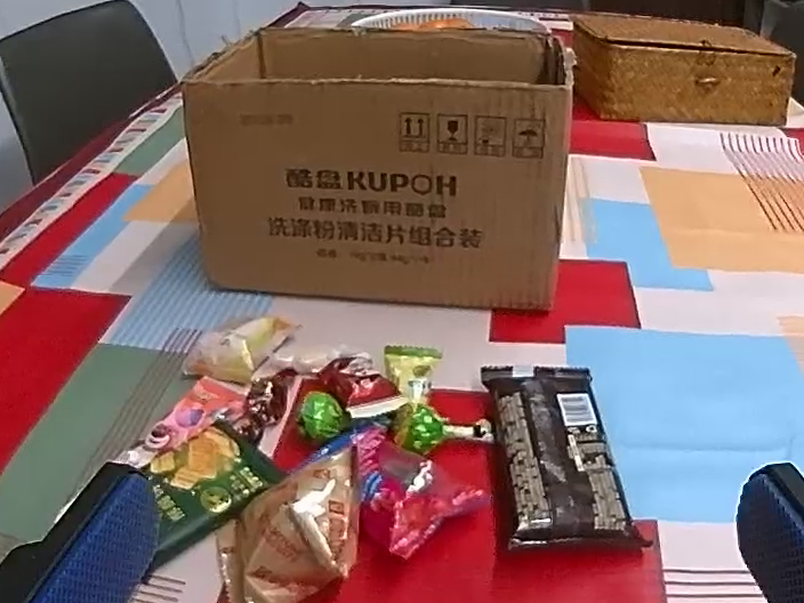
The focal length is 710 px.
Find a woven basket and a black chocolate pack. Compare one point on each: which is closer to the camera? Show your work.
Woven basket: pixel (682, 69), depth ~ 75.6 cm
Black chocolate pack: pixel (560, 457), depth ~ 31.9 cm
Compare the depths: 31.9 < 75.6
Answer: black chocolate pack
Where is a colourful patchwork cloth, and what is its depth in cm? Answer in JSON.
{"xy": [782, 386], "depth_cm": 38.5}
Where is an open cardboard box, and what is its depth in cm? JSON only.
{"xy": [383, 169], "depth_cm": 40.8}
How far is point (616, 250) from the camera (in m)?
0.53
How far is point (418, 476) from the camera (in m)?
0.31
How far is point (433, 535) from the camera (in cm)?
30.1
